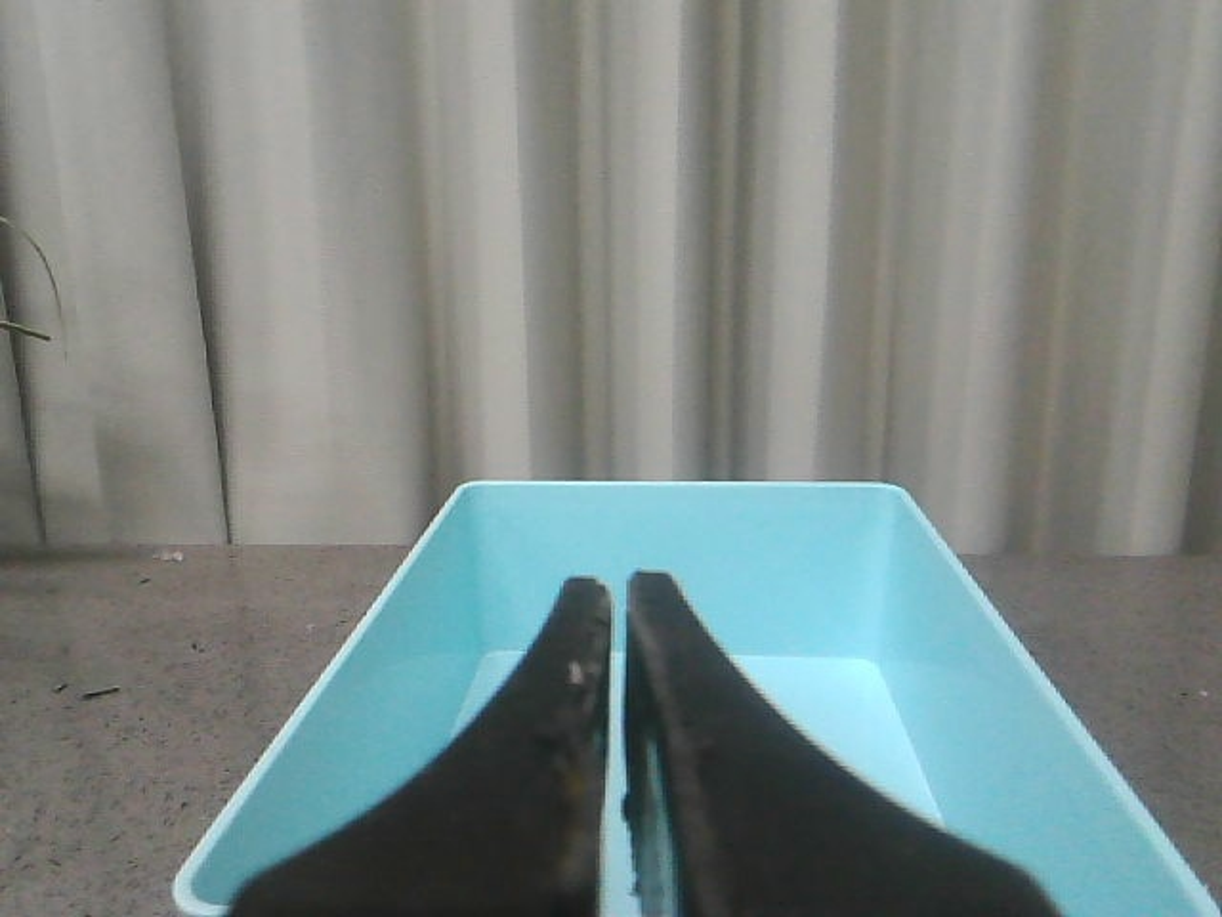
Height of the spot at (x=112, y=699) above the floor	0 mm
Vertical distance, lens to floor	271 mm
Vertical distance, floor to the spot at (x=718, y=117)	310 mm
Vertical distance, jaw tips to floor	210 mm
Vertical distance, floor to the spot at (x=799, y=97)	320 mm
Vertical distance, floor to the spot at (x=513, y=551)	68 mm
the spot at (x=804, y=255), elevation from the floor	216 mm
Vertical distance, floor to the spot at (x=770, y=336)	157 mm
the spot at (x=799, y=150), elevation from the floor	286 mm
